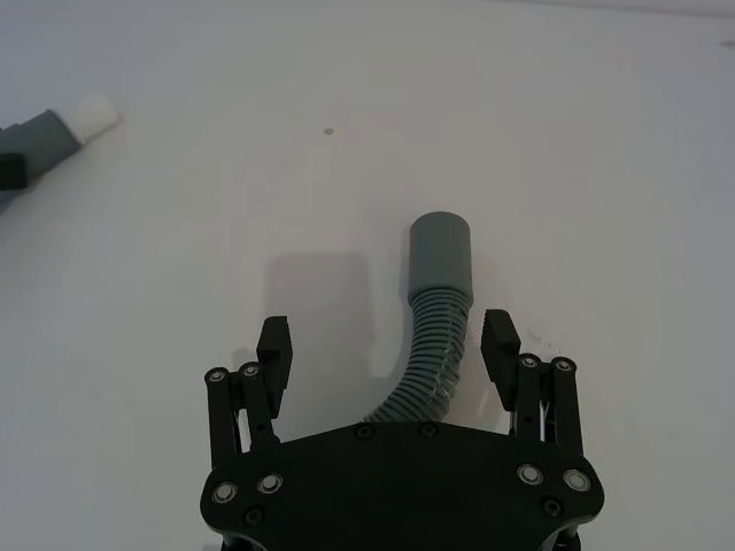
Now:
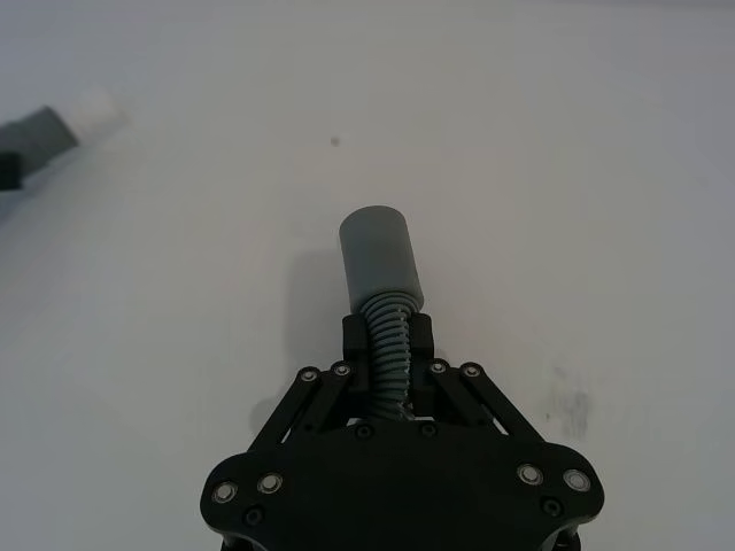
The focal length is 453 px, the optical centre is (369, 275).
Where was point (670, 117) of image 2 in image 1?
[636, 113]
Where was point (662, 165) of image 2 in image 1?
[628, 157]
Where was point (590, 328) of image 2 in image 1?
[563, 300]
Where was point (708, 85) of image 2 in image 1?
[670, 85]
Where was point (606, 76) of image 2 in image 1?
[581, 74]
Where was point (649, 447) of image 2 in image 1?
[612, 401]
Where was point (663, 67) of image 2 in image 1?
[631, 67]
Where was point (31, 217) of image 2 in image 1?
[38, 197]
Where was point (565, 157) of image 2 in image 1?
[542, 148]
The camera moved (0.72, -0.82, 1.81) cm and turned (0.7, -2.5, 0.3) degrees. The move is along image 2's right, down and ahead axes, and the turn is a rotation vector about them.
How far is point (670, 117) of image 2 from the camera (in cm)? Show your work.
In image 1: (636, 113)
Lens distortion: small
Without the rotation = (636, 113) rotated by (-0.7, 2.5, -0.3) degrees = (661, 113)
Disparity in x = 661 - 670 = -9 px, too small to triangulate
Depth by eye ~ 24.0 cm
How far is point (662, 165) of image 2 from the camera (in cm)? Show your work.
In image 1: (628, 157)
Lens distortion: small
Without the rotation = (628, 157) rotated by (-0.7, 2.5, -0.3) degrees = (653, 158)
Disparity in x = 653 - 662 = -9 px, too small to triangulate
Depth by eye ~ 22.5 cm
